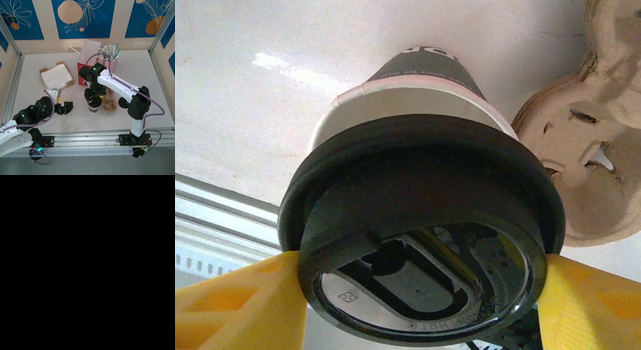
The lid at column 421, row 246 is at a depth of 78 mm.
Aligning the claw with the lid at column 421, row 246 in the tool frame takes 1 mm to the left and 17 mm up.
